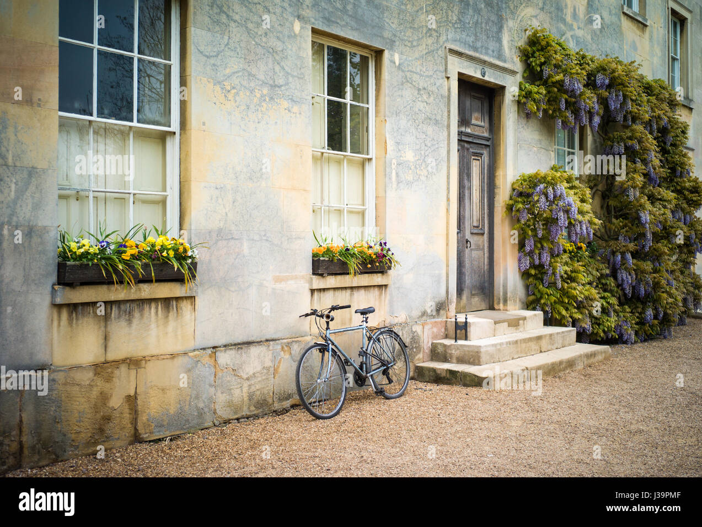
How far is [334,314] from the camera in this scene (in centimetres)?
617

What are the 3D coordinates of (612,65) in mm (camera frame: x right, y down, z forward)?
(4238, -3194, 9486)

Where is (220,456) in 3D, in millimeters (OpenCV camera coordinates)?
(-974, 1435, 4365)

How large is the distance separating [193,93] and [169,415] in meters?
2.67

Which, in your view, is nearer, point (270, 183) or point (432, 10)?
point (270, 183)

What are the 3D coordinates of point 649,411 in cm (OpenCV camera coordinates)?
(289, 144, 567)

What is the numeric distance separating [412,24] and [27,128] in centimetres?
461

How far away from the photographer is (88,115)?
4.50 meters

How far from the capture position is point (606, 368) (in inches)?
302

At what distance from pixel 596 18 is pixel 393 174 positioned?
611 cm

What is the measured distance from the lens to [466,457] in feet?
14.4

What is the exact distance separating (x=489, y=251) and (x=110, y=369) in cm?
583

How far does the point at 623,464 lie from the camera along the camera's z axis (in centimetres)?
422

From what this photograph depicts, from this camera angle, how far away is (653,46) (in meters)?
12.3

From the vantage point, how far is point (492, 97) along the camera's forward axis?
8606 millimetres

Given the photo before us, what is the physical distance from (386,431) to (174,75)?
3.53 meters

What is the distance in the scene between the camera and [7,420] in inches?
151

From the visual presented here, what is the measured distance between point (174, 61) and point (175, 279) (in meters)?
1.87

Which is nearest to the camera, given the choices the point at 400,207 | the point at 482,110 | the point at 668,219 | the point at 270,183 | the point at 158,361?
the point at 158,361

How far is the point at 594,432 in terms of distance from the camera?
4.99m
